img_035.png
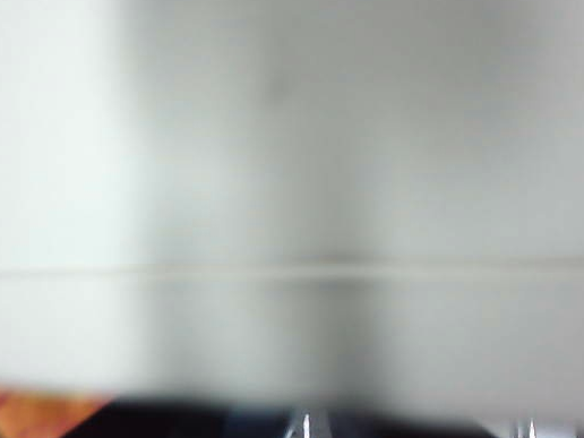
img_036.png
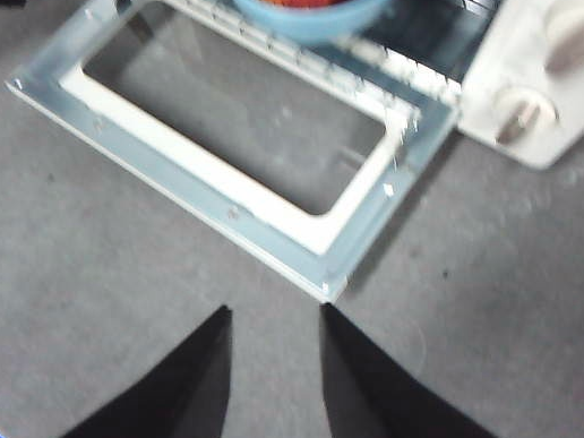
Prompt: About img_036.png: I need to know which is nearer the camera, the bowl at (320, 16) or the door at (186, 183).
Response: Going with the bowl.

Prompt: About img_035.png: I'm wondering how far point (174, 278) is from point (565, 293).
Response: About 12.4cm, straight-line.

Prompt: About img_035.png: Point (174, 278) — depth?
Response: About 18.0cm.

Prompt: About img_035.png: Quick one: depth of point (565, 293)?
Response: 15.4cm from the camera.

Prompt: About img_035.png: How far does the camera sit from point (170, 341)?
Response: Roughly 18.0cm.

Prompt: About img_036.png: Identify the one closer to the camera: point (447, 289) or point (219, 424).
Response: Point (219, 424) is nearer.

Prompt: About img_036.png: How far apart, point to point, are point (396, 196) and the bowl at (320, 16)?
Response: It's about 12.6cm.

